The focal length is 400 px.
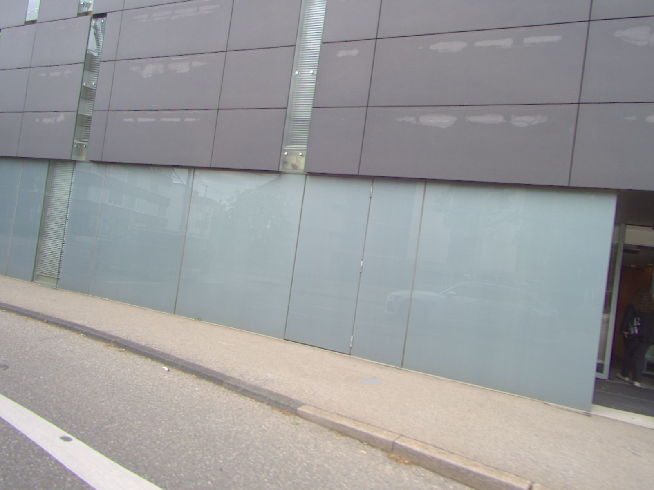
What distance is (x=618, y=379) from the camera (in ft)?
23.4

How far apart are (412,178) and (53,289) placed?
331 inches

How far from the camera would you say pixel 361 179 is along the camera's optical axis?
653cm

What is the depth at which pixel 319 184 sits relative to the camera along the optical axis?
22.4 feet

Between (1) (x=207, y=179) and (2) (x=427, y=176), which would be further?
(1) (x=207, y=179)

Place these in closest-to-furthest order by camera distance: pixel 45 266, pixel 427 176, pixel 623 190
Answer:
pixel 623 190 → pixel 427 176 → pixel 45 266

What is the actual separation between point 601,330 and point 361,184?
3.89m

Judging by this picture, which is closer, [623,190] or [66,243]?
[623,190]

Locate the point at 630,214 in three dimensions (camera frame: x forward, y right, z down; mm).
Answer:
(6881, 5421, -532)

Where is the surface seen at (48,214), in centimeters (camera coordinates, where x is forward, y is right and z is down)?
(1002, -659, -69)

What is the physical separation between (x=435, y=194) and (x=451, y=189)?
24cm

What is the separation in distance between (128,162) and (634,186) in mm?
8822

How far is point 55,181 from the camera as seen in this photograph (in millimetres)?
10020

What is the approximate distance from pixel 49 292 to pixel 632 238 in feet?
39.1

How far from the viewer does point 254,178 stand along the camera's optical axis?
741 centimetres

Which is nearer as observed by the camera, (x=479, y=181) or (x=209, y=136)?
(x=479, y=181)

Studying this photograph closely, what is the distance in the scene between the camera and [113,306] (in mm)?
8161

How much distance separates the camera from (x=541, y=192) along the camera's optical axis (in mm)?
5361

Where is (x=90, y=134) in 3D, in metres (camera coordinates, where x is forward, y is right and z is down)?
(9.22, -5.13, -2.32)

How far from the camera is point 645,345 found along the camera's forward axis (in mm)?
6773

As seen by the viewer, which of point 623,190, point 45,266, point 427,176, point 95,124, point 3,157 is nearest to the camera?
point 623,190

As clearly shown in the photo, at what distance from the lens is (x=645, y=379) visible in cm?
705

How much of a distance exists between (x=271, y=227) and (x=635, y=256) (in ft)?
29.3
